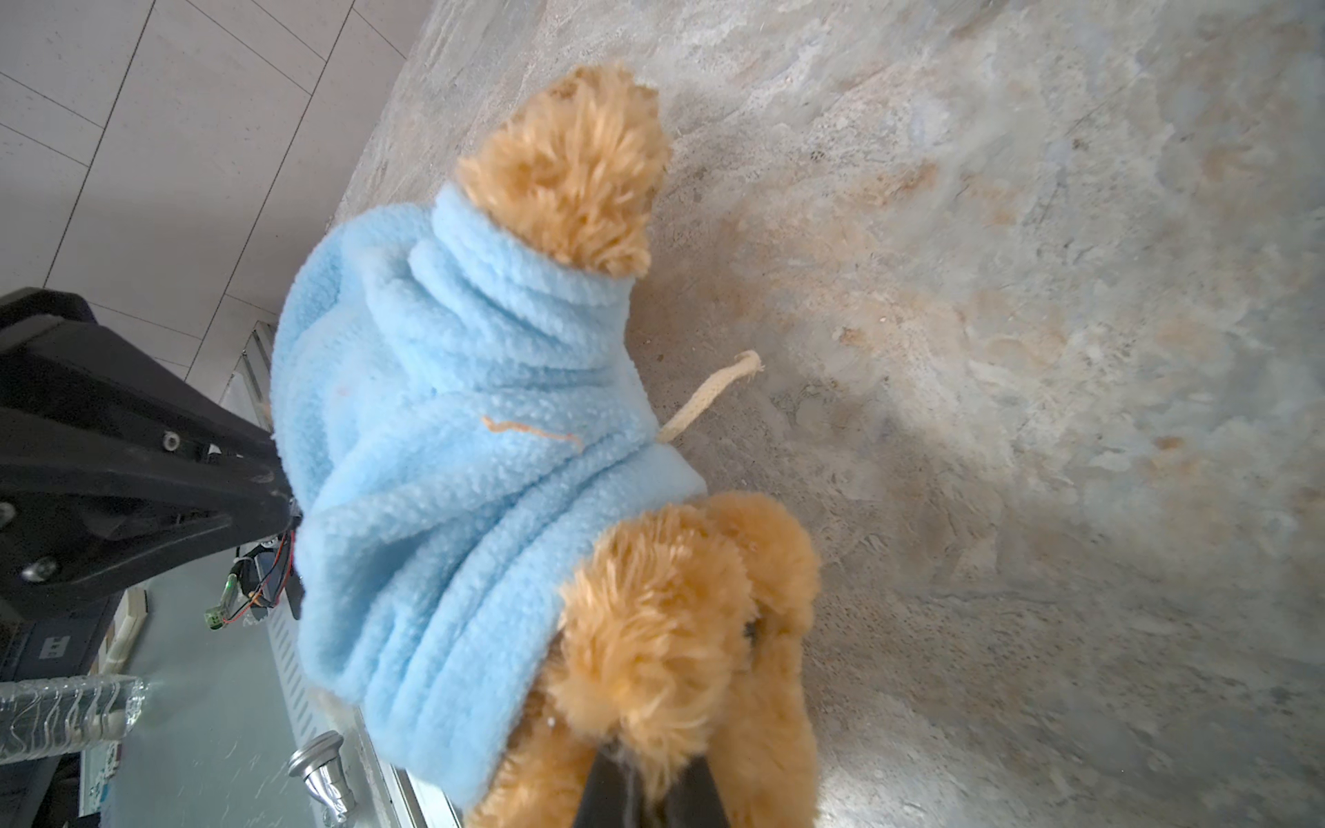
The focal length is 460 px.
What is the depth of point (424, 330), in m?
0.090
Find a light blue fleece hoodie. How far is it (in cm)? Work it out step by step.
Location: (439, 329)
Edge pixels: (301, 656), (581, 271)
Span in the image = sqrt((581 - 301)^2 + (656 - 271)^2) = 476 px
Physical span ≈ 8.9 cm
Distance from the camera = focal length * physical span / span in the image = 460 * 8.9 / 476 = 8.6 cm
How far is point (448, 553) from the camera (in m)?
0.090
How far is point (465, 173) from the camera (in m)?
0.084
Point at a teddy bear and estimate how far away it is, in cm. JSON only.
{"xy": [559, 613], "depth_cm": 8.2}
